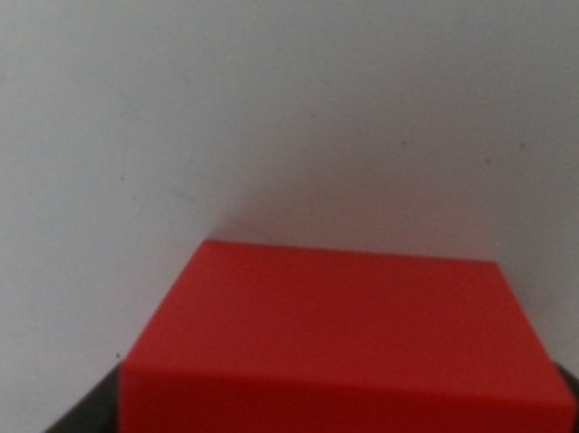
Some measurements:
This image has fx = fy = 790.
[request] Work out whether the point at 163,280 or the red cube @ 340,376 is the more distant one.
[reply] The point at 163,280
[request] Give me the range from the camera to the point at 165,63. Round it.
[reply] 5 inches
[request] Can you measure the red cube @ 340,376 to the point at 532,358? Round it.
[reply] 1 inch
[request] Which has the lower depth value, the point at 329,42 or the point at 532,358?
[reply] The point at 532,358
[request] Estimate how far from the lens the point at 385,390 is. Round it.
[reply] 3 inches
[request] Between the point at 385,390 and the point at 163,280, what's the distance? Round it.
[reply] 2 inches
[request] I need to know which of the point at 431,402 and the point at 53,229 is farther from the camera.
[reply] The point at 53,229
